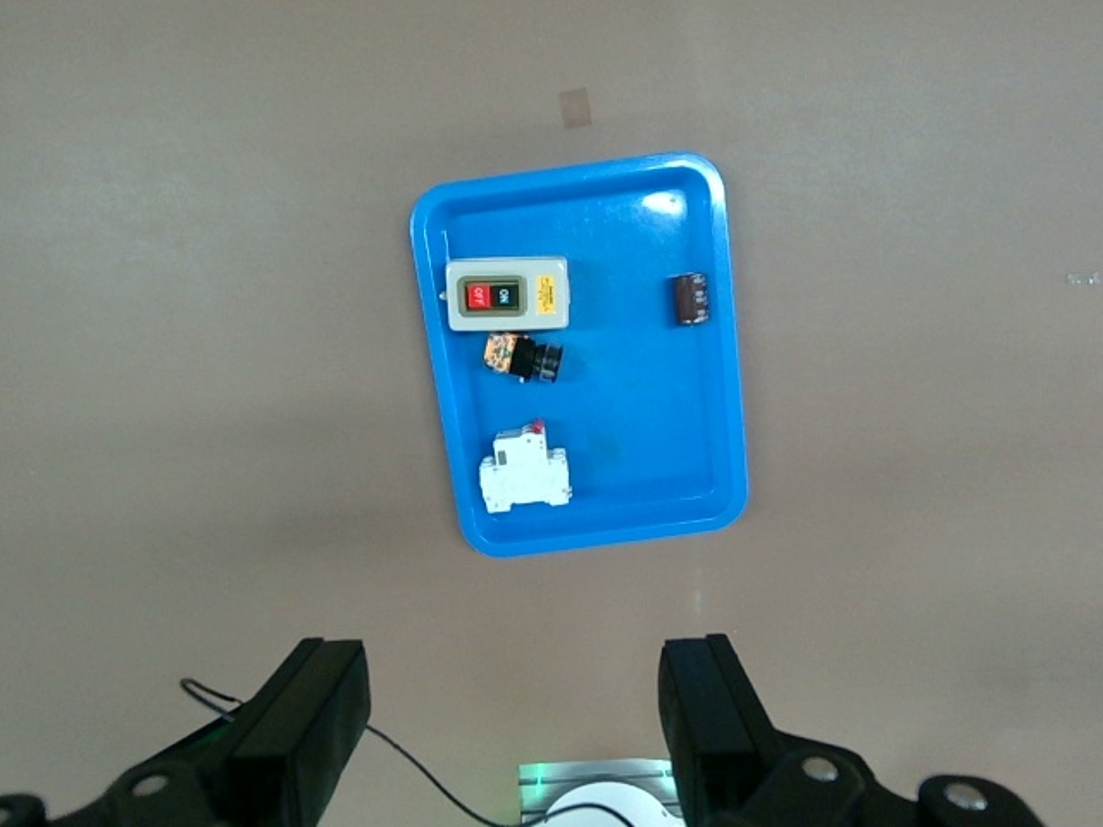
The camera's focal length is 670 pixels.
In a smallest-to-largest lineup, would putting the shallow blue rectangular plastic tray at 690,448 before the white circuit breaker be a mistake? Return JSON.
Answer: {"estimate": "yes"}
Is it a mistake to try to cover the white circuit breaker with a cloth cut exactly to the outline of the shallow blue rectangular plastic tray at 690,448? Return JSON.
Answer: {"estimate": "no"}
